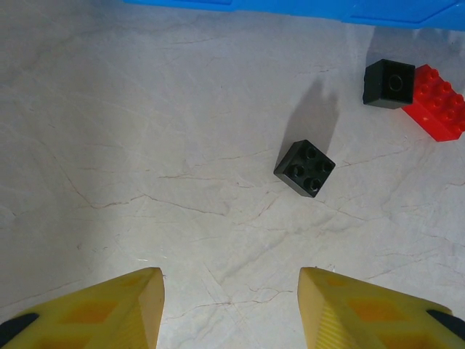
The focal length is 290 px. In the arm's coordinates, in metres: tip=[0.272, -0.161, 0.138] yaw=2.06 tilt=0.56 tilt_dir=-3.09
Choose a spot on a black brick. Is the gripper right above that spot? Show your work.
Black brick: at (305, 168)
Spot straight below the gripper: (187, 231)
Gap right in the image ≈ 0.082 m
Gap up in the image ≈ 0.046 m
Image right, in the arm's axes = (cos(yaw), sin(yaw)) = (cos(2.06), sin(2.06)) = (-0.470, 0.883)
Image up, in the arm's axes = (-sin(yaw), cos(yaw)) = (-0.883, -0.470)
Move = gap right * image right + gap up * image up = 0.082 * (-0.470, 0.883) + 0.046 * (-0.883, -0.470) = (-0.079, 0.051) m
New position = tip + move = (0.272, -0.161) + (-0.079, 0.051) = (0.193, -0.110) m
Distance to move = sqrt((-0.079)^2 + 0.051^2) = 0.094 m
Lined up (within 0.02 m)? 0.094 >= 0.02, so no
